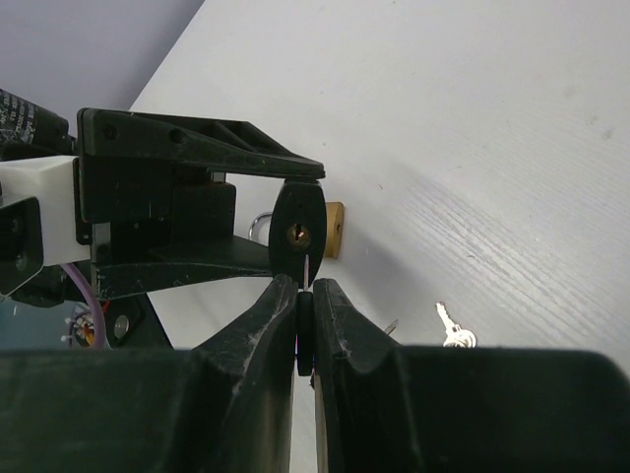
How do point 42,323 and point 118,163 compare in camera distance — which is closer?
point 118,163

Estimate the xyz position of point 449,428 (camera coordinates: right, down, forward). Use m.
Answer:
(0.011, 0.015, 0.030)

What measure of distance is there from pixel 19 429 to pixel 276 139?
45.5 centimetres

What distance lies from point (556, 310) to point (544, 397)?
0.947 ft

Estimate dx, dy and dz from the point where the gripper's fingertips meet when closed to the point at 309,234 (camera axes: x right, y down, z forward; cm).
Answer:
(0.1, -1.8, 6.0)

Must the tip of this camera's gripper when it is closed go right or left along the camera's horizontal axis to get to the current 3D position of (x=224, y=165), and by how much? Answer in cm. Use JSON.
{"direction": "left", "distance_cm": 4.5}

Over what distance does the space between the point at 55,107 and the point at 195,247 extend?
1.926 ft

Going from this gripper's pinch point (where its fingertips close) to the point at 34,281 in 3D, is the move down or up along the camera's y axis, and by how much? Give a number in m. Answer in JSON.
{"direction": "down", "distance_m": 0.036}

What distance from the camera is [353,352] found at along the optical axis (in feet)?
0.247

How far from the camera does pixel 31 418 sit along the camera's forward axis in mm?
30

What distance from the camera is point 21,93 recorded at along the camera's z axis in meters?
0.608

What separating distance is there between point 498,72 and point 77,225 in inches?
13.82

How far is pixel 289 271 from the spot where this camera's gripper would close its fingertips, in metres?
0.065

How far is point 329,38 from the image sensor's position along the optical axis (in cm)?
46.4

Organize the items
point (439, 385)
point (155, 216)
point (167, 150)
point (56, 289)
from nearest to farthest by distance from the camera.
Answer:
point (439, 385)
point (167, 150)
point (155, 216)
point (56, 289)

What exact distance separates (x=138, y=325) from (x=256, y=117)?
1.023 ft

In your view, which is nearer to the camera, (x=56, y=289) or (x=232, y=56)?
(x=56, y=289)

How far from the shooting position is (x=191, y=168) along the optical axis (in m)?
0.255

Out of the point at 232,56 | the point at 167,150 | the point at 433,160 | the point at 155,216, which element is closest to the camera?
the point at 167,150

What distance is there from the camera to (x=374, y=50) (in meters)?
0.422

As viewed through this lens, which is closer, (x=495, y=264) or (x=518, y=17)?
(x=495, y=264)

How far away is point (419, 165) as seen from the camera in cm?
35.8

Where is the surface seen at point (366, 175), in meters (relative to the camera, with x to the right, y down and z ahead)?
(0.054, -0.057, 0.385)

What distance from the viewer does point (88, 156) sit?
196 mm

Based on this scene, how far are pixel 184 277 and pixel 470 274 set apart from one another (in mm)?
218

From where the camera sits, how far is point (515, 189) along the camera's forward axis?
0.308 metres

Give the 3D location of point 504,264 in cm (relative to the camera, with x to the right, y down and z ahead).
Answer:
(14.9, 2.4, 29.8)
